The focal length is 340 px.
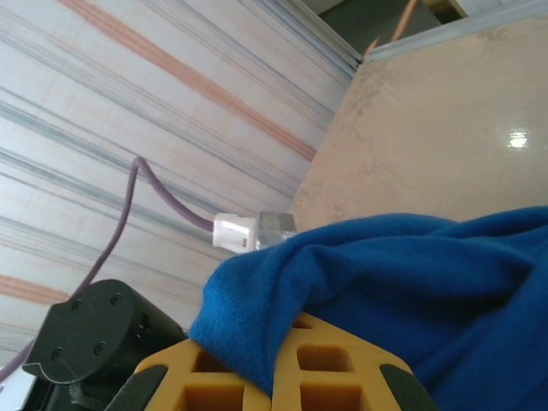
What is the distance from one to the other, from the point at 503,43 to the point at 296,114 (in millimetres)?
430

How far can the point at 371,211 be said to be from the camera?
0.555 metres

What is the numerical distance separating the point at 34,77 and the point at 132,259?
0.384 meters

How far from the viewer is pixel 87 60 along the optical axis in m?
0.617

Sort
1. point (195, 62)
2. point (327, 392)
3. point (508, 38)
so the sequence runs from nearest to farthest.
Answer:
point (327, 392)
point (508, 38)
point (195, 62)

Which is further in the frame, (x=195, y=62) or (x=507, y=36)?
(x=195, y=62)

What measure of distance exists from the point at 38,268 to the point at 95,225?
0.131 m

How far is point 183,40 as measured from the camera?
0.677 m

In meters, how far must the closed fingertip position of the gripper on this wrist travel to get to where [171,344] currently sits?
0.131

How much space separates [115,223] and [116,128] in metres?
0.192

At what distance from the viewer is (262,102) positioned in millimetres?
771

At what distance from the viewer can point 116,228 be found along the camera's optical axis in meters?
0.685

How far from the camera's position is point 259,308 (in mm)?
70

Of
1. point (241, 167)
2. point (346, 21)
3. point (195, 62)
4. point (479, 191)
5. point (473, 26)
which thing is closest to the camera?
point (479, 191)

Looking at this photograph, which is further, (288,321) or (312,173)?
(312,173)

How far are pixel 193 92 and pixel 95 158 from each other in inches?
9.32

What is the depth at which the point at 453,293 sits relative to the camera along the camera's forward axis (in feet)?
0.367

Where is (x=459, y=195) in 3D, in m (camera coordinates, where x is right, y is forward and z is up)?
(0.243, 0.434, 0.010)

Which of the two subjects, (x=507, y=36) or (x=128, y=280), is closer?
(x=507, y=36)

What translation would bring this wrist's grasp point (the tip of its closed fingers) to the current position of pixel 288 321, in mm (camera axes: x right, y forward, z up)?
(3, -18, 7)

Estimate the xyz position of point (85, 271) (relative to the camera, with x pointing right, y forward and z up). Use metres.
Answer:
(-0.383, 0.687, -0.140)

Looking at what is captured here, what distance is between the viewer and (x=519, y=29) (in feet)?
1.535

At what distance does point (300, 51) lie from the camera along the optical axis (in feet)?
2.569

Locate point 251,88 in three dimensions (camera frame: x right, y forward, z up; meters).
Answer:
(-0.046, 0.755, 0.257)

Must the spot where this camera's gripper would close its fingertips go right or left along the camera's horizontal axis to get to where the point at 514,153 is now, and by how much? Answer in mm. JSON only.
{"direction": "right", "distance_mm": 288}

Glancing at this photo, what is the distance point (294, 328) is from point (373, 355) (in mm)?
19

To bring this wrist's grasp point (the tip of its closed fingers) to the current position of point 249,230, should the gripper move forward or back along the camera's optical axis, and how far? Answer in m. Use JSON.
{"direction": "forward", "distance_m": 0.108}
